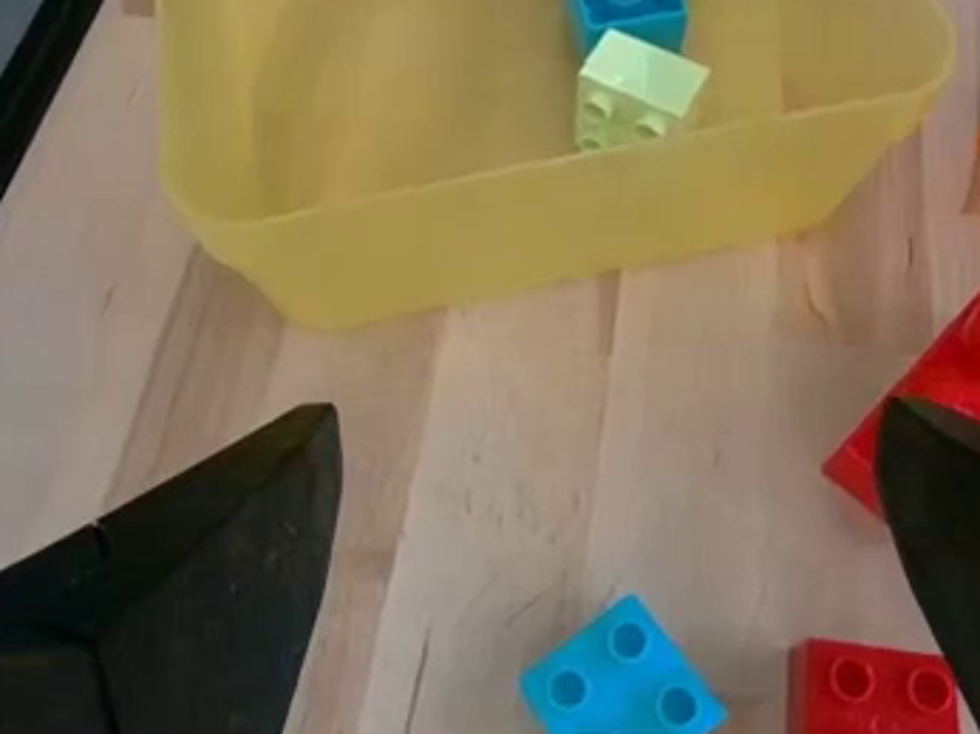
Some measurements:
**Question:** If a tool must reach the blue brick @ (x=616, y=695) from the side facing the red brick @ (x=870, y=721), is that left or right, from the camera's view?
A. left
B. right
**Answer:** B. right

**Question:** If you subtract the horizontal image position of the blue brick @ (x=616, y=695) from that of the red brick @ (x=870, y=721), measured from the left edge, is the result positive?
A. yes
B. no
**Answer:** A. yes

